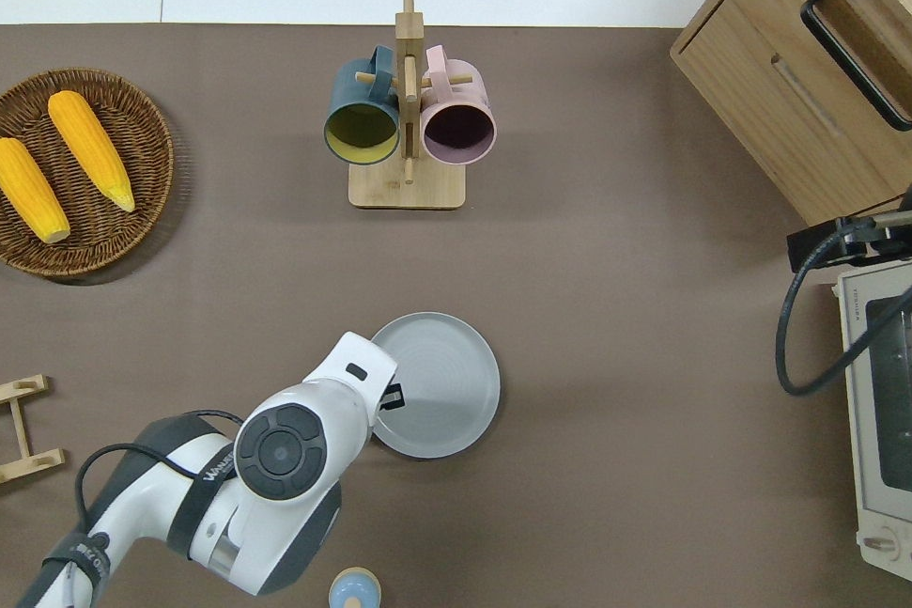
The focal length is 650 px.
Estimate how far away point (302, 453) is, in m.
0.487
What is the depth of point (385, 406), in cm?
75.7
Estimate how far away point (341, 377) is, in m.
0.631
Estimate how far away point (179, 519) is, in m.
0.518
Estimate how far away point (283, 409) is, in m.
0.498
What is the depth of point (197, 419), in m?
0.577
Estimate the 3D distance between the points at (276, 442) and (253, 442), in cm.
1.8
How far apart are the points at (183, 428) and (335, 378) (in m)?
0.143
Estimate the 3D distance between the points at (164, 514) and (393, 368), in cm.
23.4
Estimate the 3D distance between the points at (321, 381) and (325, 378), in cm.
1.2
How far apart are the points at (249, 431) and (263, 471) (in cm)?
3.1
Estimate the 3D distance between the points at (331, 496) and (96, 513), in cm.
17.6
